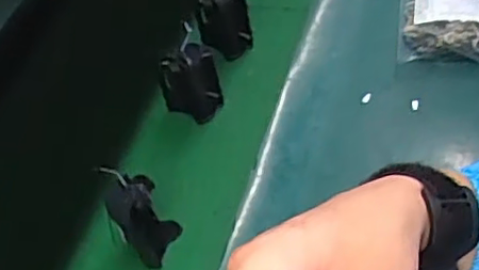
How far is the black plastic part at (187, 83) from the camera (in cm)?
65.4
